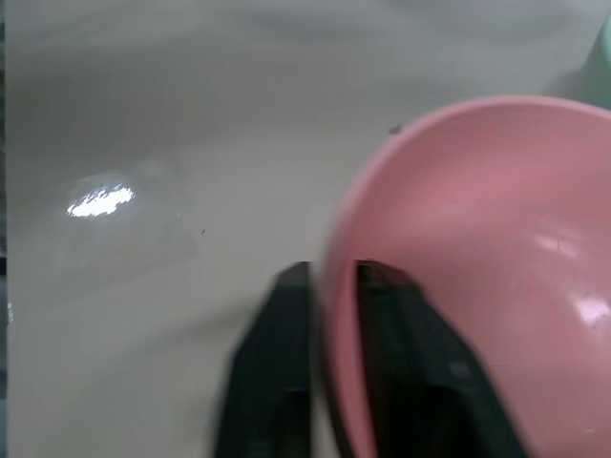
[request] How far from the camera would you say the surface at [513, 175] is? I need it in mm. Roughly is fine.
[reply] 114 millimetres
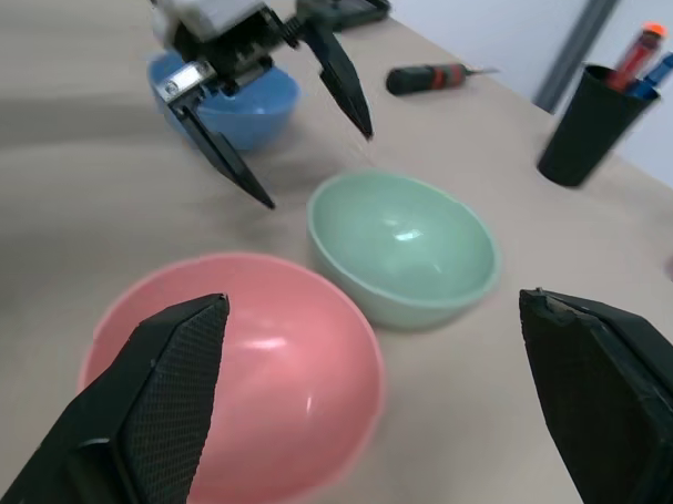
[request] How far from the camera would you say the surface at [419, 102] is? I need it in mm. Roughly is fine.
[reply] 589 millimetres
